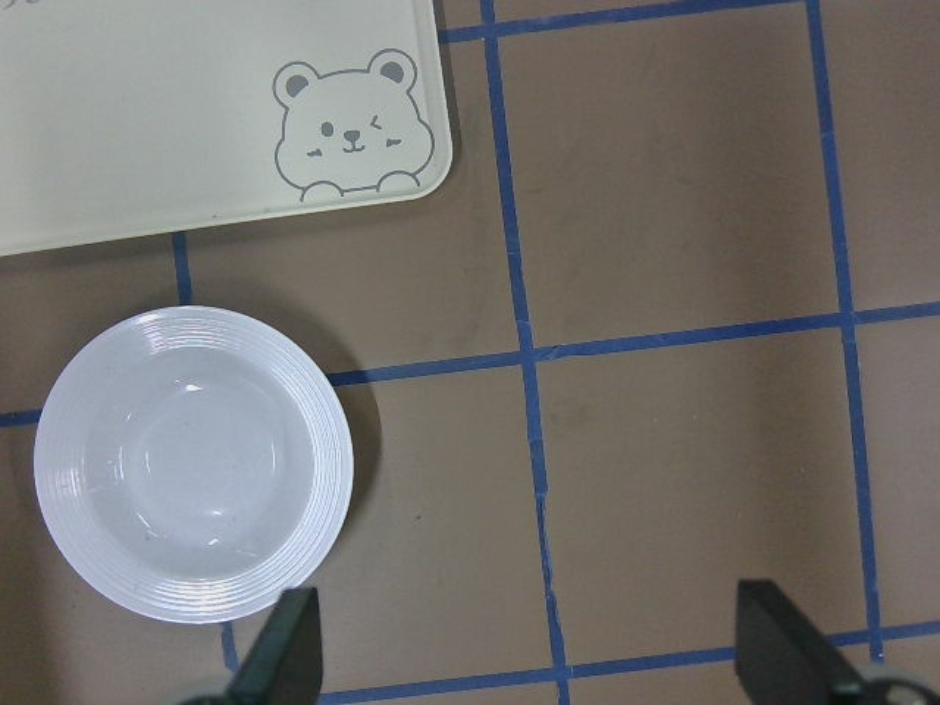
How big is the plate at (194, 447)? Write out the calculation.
Physical size ≈ 22.1 cm
Opposite edges: (34, 464), (351, 464)
Apparent size = 351 - 34 = 317 px
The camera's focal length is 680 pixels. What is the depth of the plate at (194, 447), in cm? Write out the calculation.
Depth = focal length * physical size / apparent size = 680 * 22.1 / 317 = 47.4 cm
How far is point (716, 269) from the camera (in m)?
0.501
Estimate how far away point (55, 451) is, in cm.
47.6
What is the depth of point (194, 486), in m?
0.502
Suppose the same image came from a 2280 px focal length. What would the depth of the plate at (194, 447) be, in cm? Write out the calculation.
Depth = focal length * physical size / apparent size = 2280 * 22.1 / 317 = 159.0 cm
